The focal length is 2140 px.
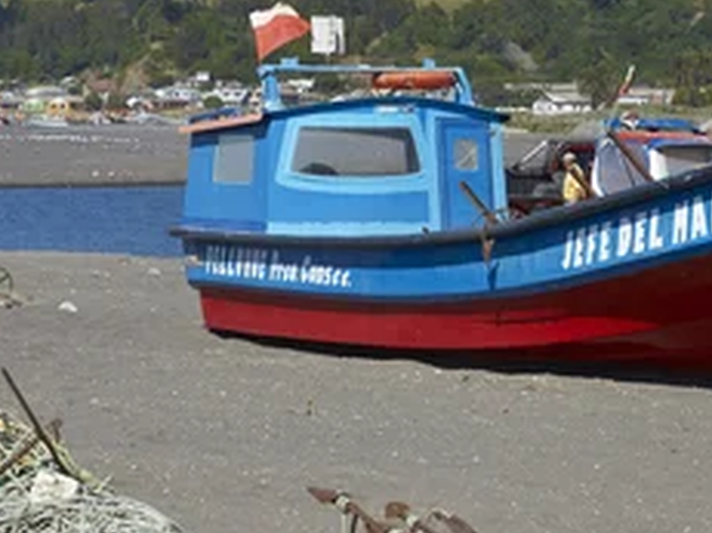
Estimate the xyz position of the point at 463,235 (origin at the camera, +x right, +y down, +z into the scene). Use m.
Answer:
(0.77, -0.22, 15.41)

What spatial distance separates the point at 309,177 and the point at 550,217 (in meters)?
2.84

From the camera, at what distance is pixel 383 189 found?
16529mm

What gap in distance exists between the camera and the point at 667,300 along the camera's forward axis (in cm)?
1460

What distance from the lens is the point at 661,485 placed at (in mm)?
11373

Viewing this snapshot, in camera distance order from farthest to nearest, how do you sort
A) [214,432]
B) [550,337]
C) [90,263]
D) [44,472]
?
[90,263], [550,337], [214,432], [44,472]

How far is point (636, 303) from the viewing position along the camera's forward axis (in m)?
14.7

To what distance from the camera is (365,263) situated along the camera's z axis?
16307 mm

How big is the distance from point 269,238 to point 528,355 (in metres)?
2.65

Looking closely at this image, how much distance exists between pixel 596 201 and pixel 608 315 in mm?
866

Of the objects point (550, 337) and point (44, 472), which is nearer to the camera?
point (44, 472)

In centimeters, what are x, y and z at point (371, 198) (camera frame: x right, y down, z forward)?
(12, -52, 1661)

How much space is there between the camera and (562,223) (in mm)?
14809

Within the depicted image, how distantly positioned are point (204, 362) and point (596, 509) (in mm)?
6054

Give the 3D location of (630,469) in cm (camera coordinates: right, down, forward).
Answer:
(148, 111, 1176)

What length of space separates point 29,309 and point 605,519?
10495 mm

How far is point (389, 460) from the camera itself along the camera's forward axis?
39.3 feet

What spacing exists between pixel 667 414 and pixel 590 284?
1322mm

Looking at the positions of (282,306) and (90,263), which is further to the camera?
(90,263)

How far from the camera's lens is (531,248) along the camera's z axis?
15.1 meters

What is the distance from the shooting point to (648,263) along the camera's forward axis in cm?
1439

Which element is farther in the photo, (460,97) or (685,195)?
(460,97)

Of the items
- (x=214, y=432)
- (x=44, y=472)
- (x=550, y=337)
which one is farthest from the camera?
(x=550, y=337)
